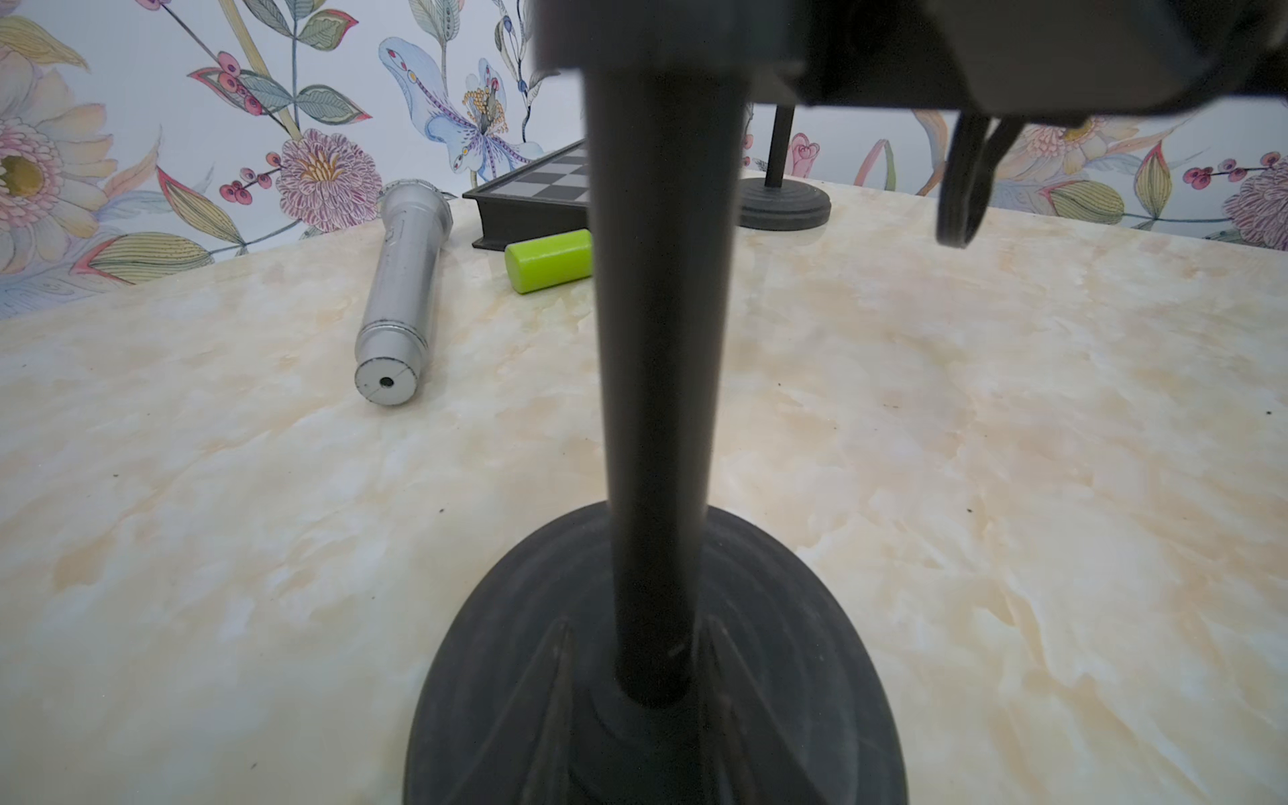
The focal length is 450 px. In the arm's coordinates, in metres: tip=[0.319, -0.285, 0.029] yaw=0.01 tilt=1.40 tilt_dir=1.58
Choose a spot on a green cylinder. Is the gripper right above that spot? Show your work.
Green cylinder: at (551, 259)
Spot straight below the gripper: (637, 720)
Error right in the image ≈ -0.059 m
Error up in the image ≈ 0.245 m
Image right, in the arm's axes = (cos(yaw), sin(yaw)) = (cos(0.01), sin(0.01)) = (1.000, 0.010)
Image up, in the arm's axes = (-sin(yaw), cos(yaw)) = (-0.010, 1.000)
Move = error right × image right + error up × image up = -0.059 × (1.000, 0.010) + 0.245 × (-0.010, 1.000) = (-0.061, 0.244) m
New position = tip + move = (0.319, -0.285) + (-0.061, 0.244) = (0.258, -0.041) m
Length of the move = √((-0.061)² + 0.244²) = 0.252 m
Lined up (within 0.02 m)? 0.252 ≥ 0.02, so no
